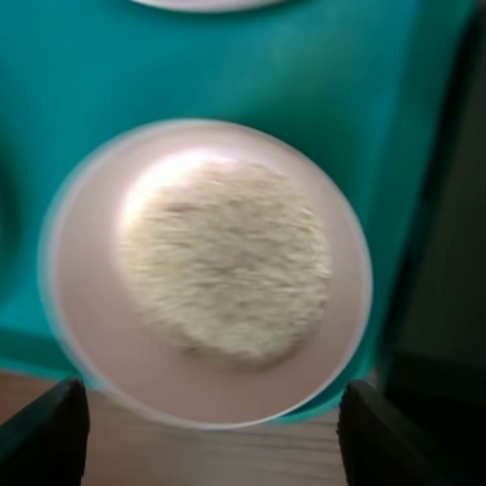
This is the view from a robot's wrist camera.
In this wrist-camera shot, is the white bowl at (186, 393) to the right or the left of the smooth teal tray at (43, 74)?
right
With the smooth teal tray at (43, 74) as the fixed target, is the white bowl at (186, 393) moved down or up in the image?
up
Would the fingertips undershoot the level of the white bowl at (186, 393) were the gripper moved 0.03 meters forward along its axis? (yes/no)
yes
